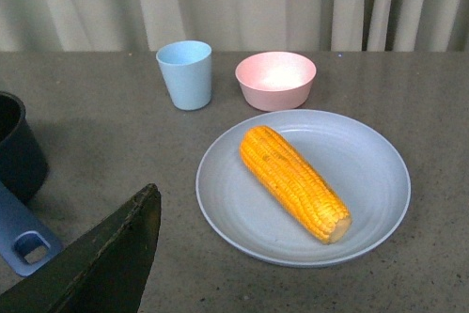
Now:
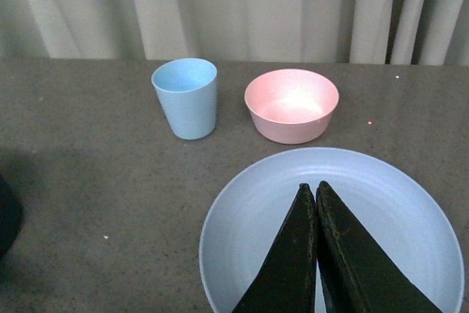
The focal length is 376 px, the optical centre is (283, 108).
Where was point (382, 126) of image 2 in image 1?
[355, 98]
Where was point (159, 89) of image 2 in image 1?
[162, 63]
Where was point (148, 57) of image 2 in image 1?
[151, 49]
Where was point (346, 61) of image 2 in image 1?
[328, 49]
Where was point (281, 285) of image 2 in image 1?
on the gripper
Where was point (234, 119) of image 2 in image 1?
[227, 95]
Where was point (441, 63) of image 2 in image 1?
[411, 49]
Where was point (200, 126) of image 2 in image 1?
[197, 98]
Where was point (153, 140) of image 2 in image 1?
[157, 111]
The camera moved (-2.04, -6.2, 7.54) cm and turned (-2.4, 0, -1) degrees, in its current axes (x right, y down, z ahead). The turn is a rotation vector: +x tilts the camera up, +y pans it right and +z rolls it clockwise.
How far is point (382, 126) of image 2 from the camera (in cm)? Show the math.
In image 1: (355, 98)
Lens distortion: small
Corrected for the turn = (355, 98) rotated by (2.4, 0, 1) degrees = (355, 83)
Parallax in y = 83 - 126 = -43 px
Pixels from centre = 83 - 108 = -25 px
Depth = (focal length × move down - pixels from centre × move ahead) / parallax = (376 × (-6.2) - (-25) × 7.54) / (-43) = (-2331.2 - (-188.5)) / (-43) = -2142.7 / (-43) = 49.8 cm
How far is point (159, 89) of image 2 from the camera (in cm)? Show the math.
In image 1: (162, 63)
Lens distortion: small
Corrected for the turn = (162, 63) rotated by (2.4, 0, 1) degrees = (162, 45)
Parallax in y = 45 - 89 = -44 px
Pixels from centre = 45 - 108 = -63 px
Depth = (focal length × move down - pixels from centre × move ahead) / parallax = (376 × (-6.2) - (-63) × 7.54) / (-44) = (-2331.2 - (-475.02)) / (-44) = -1856.18 / (-44) = 42.2 cm
